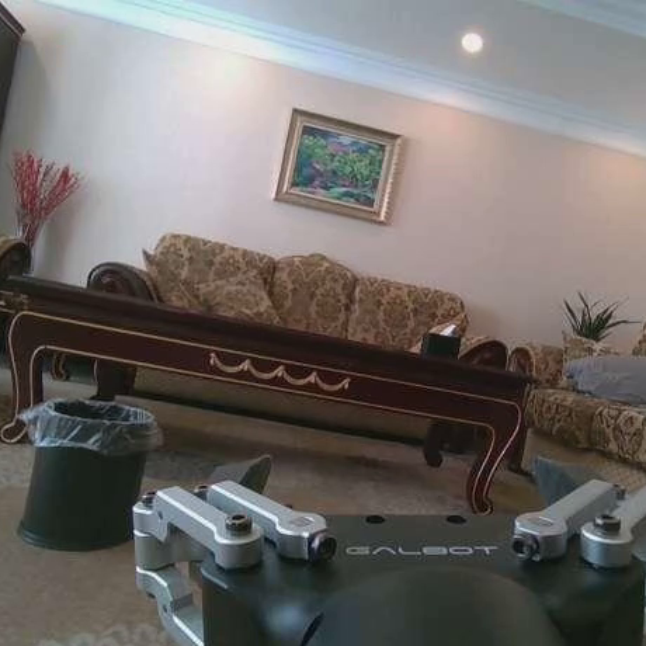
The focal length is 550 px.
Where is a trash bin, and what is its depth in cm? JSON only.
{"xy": [93, 445], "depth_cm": 107.3}
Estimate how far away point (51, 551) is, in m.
1.061
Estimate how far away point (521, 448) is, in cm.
269.7
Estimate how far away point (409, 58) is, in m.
3.832
